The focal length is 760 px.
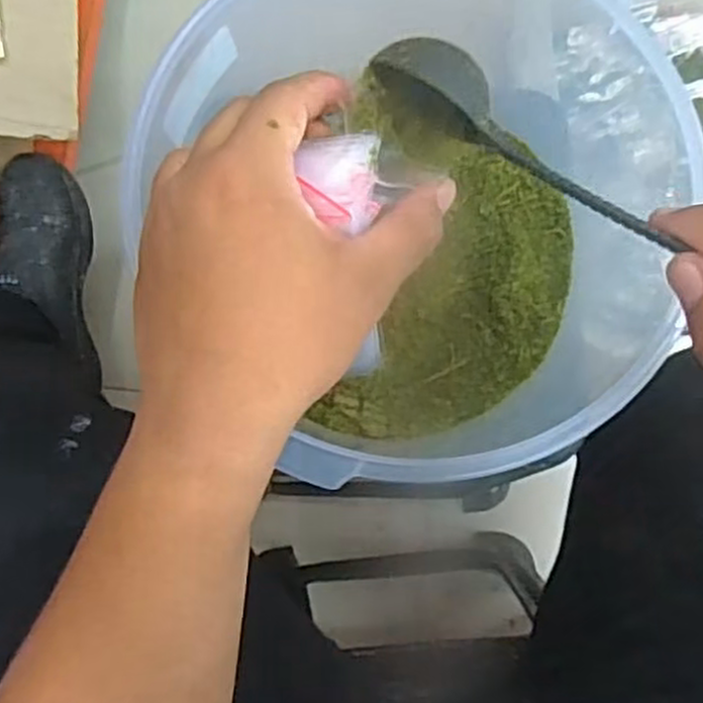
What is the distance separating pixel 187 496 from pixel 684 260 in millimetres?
173

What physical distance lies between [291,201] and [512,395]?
0.233 metres

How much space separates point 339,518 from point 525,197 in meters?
0.674

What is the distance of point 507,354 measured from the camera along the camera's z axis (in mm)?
461

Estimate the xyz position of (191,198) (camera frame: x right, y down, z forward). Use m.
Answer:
(-0.055, -0.052, 0.253)

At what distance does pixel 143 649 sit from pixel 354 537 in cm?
79.7

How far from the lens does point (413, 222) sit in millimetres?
292

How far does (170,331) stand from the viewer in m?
0.258

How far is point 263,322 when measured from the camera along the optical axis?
24.7cm

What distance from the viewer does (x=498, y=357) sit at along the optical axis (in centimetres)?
46.4

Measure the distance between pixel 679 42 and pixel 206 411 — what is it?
3.360ft

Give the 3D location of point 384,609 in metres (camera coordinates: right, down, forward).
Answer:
(0.038, 0.338, 1.029)

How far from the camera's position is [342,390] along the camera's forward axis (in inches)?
18.26

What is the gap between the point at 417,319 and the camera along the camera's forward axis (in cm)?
49.3

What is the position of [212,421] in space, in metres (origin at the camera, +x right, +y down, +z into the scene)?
(-0.046, 0.022, 0.247)

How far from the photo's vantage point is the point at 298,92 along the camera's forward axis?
0.275 m

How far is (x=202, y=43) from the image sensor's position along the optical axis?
0.335 meters
